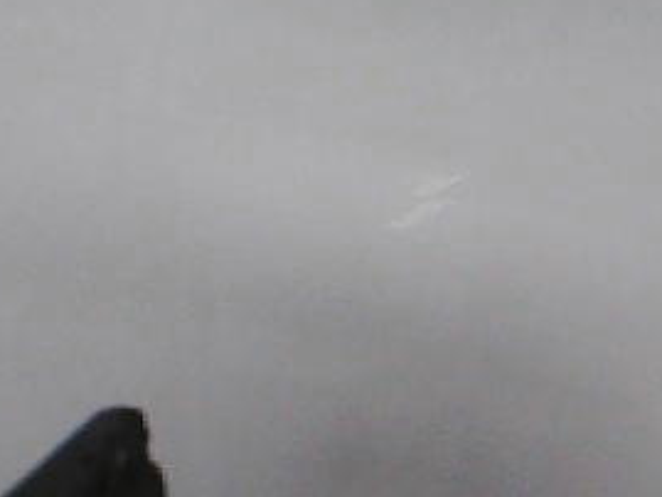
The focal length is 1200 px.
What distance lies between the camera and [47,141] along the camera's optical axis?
0.317m

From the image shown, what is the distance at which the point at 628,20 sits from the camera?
0.826ft

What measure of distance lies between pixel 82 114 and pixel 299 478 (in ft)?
0.418

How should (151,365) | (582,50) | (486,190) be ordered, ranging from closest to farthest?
(582,50), (486,190), (151,365)

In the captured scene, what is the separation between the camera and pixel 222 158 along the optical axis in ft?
0.999

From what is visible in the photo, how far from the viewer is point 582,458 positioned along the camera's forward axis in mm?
331

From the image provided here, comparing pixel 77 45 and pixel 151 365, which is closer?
pixel 77 45

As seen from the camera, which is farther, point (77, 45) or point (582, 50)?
point (77, 45)

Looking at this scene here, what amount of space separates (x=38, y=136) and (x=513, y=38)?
0.128 metres

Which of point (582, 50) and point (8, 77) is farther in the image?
point (8, 77)

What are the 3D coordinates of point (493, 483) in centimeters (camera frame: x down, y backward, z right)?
(6.7, -34.5, 4.6)

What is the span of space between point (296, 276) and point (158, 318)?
45mm

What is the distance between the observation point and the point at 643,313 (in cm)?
29.7

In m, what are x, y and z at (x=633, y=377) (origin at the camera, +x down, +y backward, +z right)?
(0.034, -0.310, 0.078)

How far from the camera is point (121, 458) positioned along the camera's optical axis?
104 millimetres

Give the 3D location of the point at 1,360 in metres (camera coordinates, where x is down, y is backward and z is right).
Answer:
(0.032, -0.369, -0.095)

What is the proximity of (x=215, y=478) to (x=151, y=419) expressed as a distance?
0.089 feet

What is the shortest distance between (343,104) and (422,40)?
1.06 inches

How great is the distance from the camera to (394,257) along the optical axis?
0.308 metres

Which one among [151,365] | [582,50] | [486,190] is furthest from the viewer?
[151,365]

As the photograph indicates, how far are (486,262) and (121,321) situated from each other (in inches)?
4.26

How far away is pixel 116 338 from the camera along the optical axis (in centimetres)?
35.2

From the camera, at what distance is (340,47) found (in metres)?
0.275
